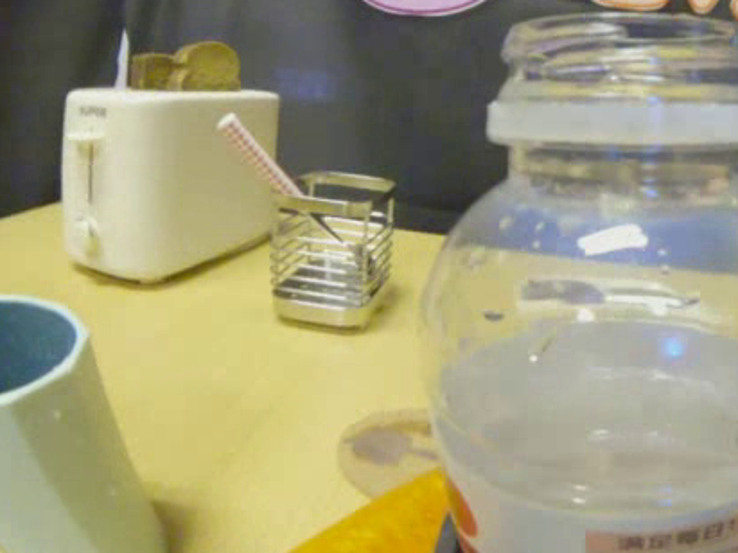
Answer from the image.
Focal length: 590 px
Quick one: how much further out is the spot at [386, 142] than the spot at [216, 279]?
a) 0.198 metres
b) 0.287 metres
b
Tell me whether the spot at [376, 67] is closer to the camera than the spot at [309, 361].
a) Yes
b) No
b
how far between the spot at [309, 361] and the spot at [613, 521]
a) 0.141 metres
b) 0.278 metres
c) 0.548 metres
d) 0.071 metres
b
